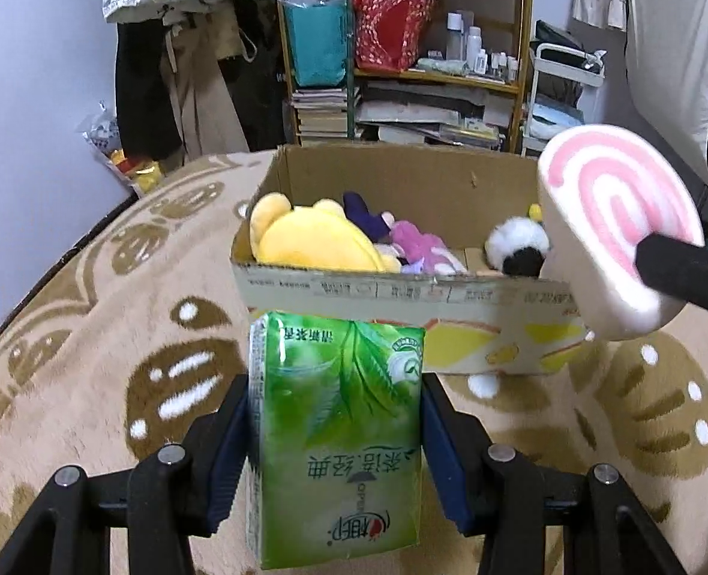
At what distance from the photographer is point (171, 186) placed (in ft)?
1.724

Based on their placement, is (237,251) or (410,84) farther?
(410,84)

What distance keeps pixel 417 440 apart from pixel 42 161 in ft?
4.118

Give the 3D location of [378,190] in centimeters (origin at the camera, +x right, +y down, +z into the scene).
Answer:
(2.2, -8.5, 31.9)

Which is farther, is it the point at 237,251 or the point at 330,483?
the point at 237,251

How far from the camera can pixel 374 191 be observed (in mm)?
319

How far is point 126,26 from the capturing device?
680mm

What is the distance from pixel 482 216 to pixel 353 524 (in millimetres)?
299

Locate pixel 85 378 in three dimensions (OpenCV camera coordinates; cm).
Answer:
(-24.0, 8.2, 26.1)

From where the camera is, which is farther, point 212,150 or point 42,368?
point 212,150

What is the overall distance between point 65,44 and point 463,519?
1.363 metres

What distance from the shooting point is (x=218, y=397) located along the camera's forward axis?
10.37 inches

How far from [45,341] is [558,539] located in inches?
20.20

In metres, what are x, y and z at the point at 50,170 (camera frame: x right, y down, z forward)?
(-0.937, -0.368, 0.819)

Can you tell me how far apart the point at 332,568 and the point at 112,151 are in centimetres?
121.3

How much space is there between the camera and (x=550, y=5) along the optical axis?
0.795m

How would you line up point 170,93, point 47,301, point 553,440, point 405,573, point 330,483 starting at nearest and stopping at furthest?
point 330,483
point 405,573
point 553,440
point 47,301
point 170,93

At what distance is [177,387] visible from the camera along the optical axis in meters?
0.263

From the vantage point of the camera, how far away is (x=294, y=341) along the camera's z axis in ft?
0.314

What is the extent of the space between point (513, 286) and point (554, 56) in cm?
88.8

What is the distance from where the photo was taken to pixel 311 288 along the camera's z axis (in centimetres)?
20.7

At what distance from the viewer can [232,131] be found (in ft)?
3.413

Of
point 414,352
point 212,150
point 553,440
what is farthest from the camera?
point 212,150
